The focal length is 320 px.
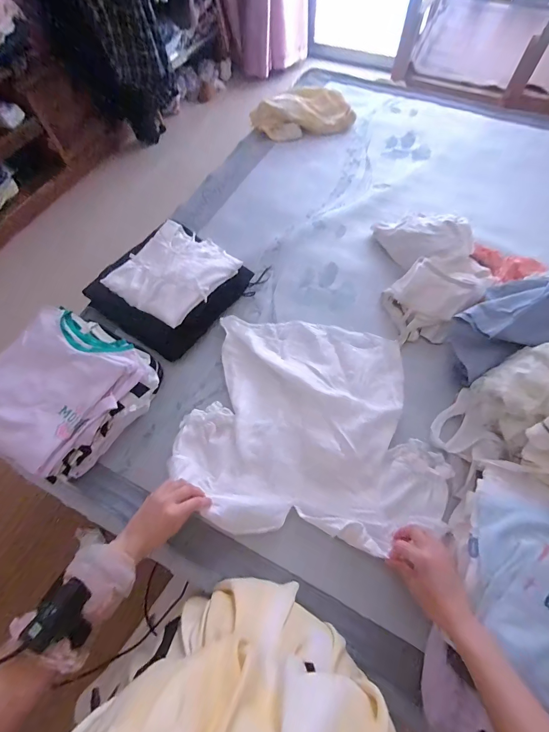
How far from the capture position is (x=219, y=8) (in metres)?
1.983

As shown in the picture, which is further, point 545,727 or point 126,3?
point 126,3

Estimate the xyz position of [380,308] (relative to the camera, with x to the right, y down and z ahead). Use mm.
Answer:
(267, -146, 812)

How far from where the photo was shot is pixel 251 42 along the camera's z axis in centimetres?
202.4

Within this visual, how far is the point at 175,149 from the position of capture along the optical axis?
1882mm

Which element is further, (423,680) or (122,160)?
(122,160)

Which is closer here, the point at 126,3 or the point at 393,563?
the point at 393,563

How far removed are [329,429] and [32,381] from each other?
59.2 centimetres

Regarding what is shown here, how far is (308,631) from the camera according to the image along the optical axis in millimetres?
433

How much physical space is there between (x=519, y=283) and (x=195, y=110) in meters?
2.167

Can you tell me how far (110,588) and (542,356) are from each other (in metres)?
0.779

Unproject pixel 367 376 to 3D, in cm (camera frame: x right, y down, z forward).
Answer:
(20.5, 2.2, 70.7)

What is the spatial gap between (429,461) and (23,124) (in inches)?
82.34

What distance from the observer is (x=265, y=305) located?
83.3cm

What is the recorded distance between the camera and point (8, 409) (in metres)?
0.602

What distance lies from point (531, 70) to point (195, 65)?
180.3 centimetres

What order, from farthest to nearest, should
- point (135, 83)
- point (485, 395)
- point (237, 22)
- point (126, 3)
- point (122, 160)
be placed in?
point (237, 22), point (122, 160), point (135, 83), point (126, 3), point (485, 395)

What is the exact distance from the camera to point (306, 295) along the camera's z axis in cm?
85.2

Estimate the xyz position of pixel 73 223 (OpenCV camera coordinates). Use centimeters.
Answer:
(-105.6, -75.0, 169.1)

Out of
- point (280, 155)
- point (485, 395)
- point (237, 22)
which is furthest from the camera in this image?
point (237, 22)

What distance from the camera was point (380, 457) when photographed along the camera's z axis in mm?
630

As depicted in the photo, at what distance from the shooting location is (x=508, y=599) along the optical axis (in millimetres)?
451

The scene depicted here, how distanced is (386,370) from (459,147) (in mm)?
936
